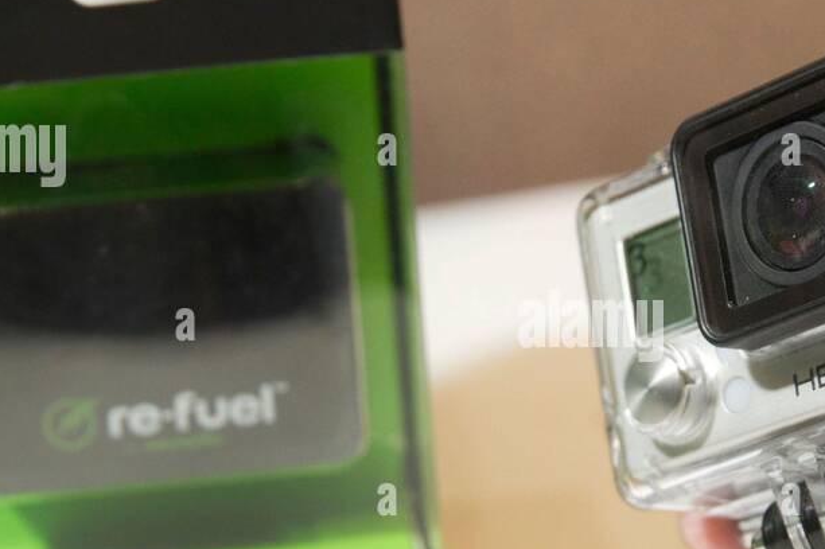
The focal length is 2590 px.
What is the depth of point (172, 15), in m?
0.413
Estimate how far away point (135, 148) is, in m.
0.450
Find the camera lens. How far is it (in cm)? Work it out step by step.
Location: (794, 203)
Opposite edges: (781, 285), (810, 120)
Apparent size = sqrt((810 - 781)^2 + (285 - 120)^2) = 168 px
True size: about 2.3 cm
Distance from the camera = focal length * true size / apparent size = 2590 * 2.3 / 168 = 35.5 cm
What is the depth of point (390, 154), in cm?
44.2
